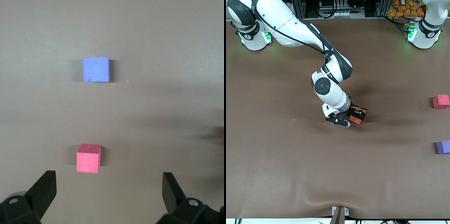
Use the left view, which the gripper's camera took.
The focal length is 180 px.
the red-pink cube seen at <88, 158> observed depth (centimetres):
49.9
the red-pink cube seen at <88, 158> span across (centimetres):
6.6
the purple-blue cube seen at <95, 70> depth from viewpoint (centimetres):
44.3
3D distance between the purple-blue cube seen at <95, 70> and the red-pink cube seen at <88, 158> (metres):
0.239
